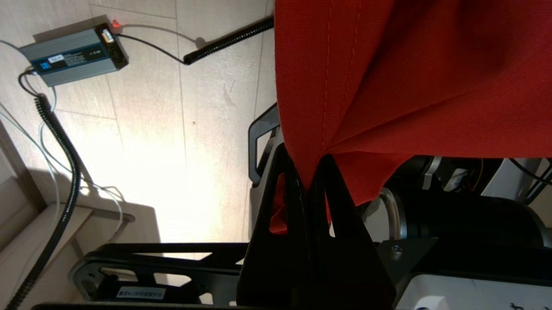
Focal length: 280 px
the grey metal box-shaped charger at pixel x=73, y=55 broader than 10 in no
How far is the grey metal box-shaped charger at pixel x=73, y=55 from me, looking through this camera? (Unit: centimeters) Around 73.1 cm.
